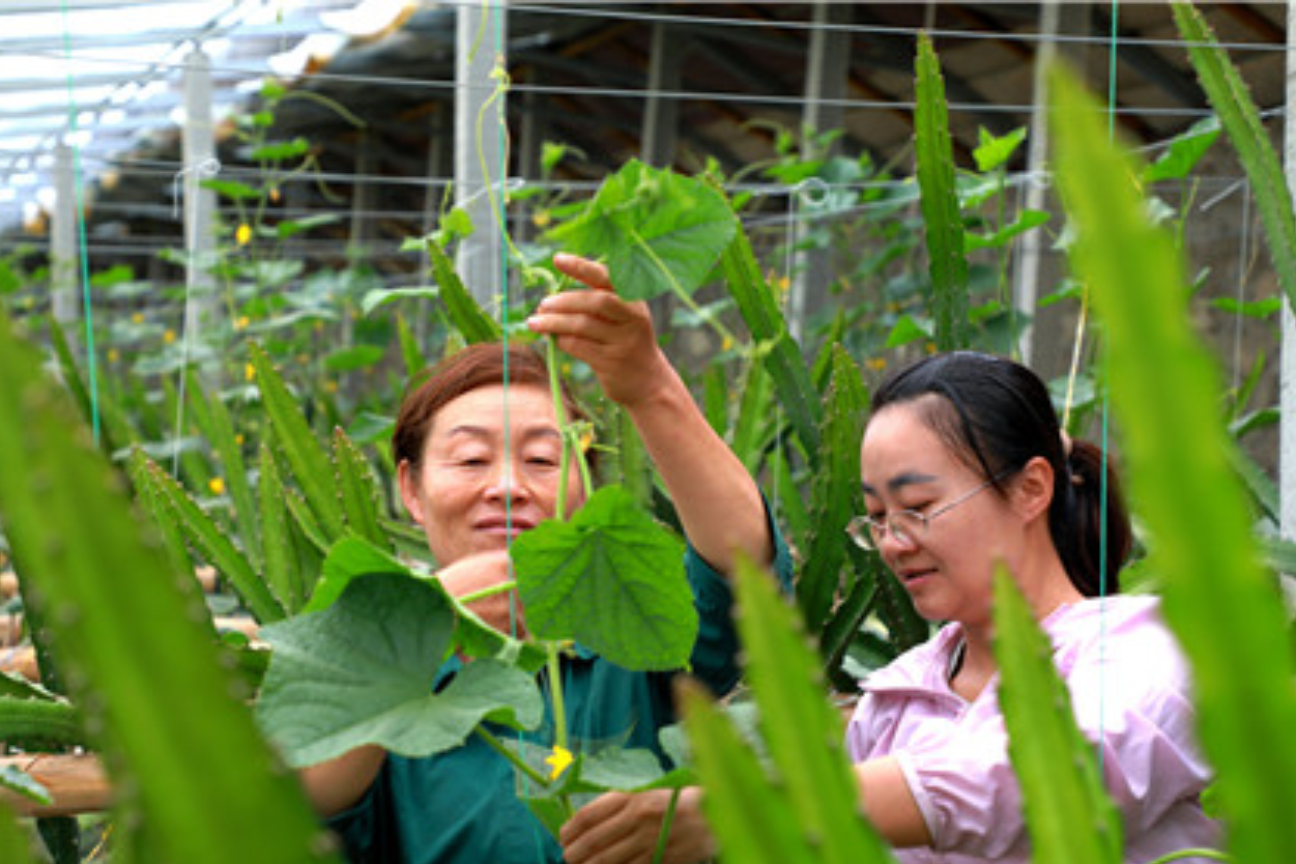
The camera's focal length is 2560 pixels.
The pink blouse @ 989,790 and the woman in green shirt @ 461,803 are 0.50 m apart.
Measured end to end, the eyeglasses are approximately 0.16 m.
The distance between the camera and the eyeglasses comes out to 2.39 m.
The pink blouse appears at a camera distance of 2.14 m.
The z-distance from the camera to the woman with glasses @ 946,688 is 2.45 m.
